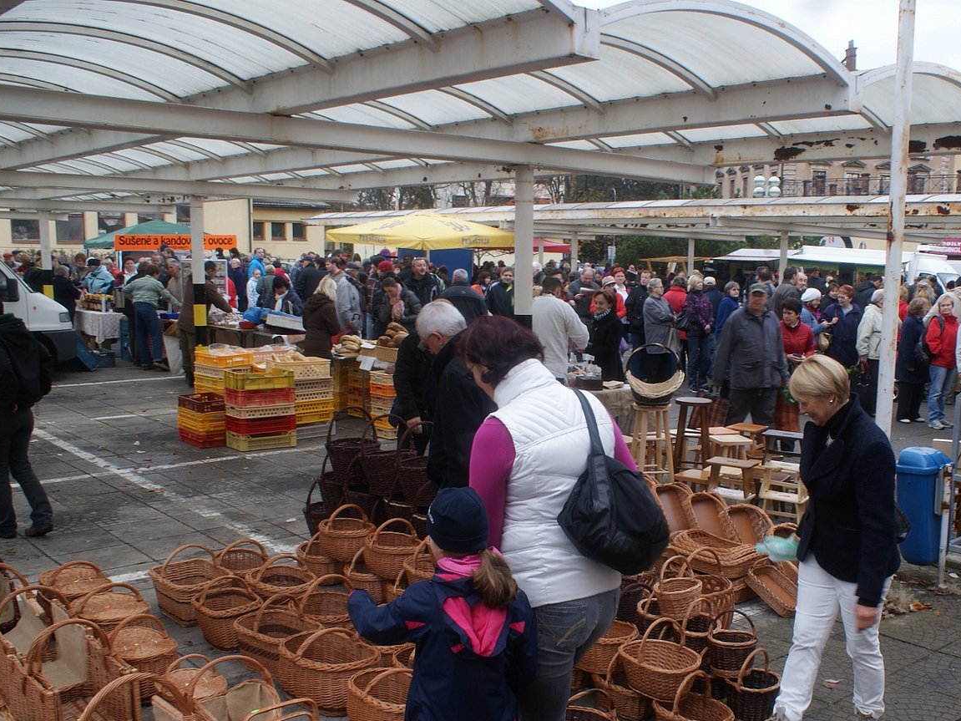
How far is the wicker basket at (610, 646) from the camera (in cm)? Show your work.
Endpoints: (631, 623), (585, 671)
Real size ≈ 33.1 cm
Apparent size = √((631 - 585)² + (671 - 623)²) = 66 px
Focal length ≈ 940 px
Depth = focal length × real size / apparent size = 940 × 33.1 / 66 = 471.4 cm
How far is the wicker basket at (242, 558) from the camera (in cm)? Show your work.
Endpoints: (223, 568), (261, 543)
Real size ≈ 28.0 cm
Apparent size = √((261 - 223)² + (568 - 543)²) = 45 px
Depth = focal length × real size / apparent size = 940 × 28.0 / 45 = 584.9 cm
